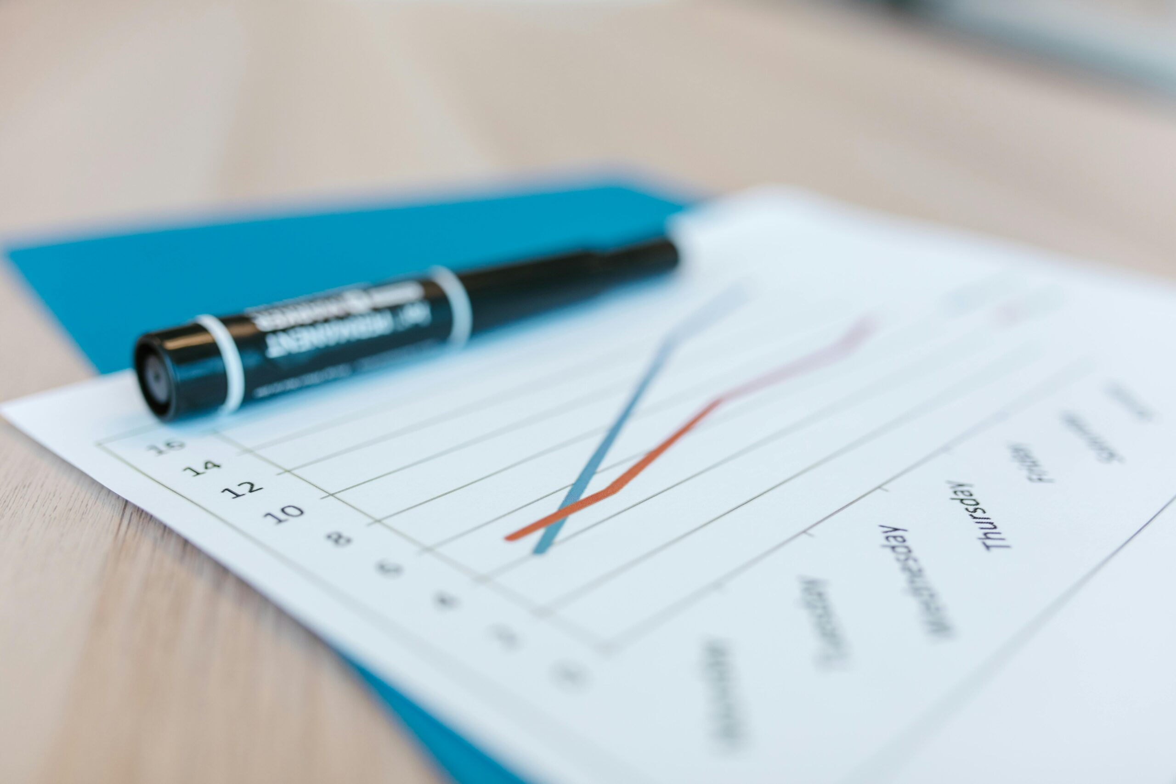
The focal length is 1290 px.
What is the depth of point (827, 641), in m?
0.180
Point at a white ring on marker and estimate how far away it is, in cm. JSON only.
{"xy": [229, 361], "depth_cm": 22.2}
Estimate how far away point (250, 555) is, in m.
0.192
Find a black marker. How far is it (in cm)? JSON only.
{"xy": [366, 327], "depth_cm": 24.2}
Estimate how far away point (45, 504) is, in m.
0.205
